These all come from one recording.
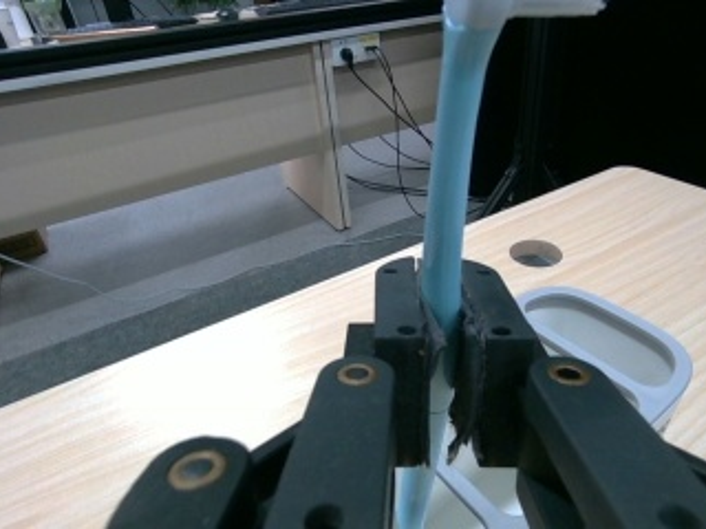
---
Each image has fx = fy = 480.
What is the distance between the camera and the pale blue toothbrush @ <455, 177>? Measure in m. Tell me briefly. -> Close to 0.08 m.
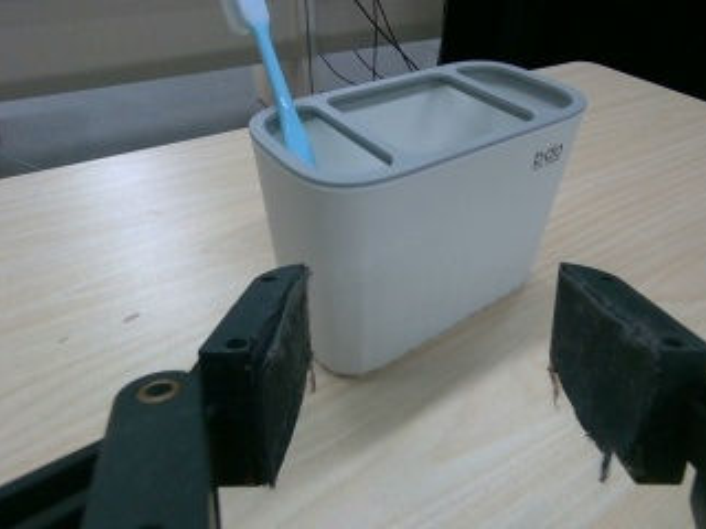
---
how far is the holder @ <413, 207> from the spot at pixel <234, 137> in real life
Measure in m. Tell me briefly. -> Approximately 0.31 m.
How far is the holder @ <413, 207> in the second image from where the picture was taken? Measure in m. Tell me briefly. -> It's about 0.18 m away.
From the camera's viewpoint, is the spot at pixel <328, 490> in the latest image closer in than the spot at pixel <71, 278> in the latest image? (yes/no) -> yes
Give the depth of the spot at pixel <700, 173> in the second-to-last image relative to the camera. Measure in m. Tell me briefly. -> It's roughly 1.01 m from the lens.
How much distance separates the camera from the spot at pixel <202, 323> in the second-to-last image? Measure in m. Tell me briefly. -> 1.54 m, roughly.
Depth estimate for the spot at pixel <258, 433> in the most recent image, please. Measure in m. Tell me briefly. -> Around 0.07 m.
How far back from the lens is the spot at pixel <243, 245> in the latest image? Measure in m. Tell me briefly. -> The spot at pixel <243, 245> in the latest image sits about 0.32 m away.
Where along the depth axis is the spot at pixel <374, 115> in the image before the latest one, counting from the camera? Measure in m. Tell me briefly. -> Roughly 1.71 m.
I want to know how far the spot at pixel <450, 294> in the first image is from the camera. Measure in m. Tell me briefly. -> Approximately 0.09 m.
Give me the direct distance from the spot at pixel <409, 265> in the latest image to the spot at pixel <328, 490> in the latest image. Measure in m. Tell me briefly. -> The distance is about 0.10 m.
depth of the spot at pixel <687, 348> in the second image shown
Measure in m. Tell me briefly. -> I'd estimate 0.06 m.
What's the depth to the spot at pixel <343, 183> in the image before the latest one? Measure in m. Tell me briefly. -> About 1.81 m.
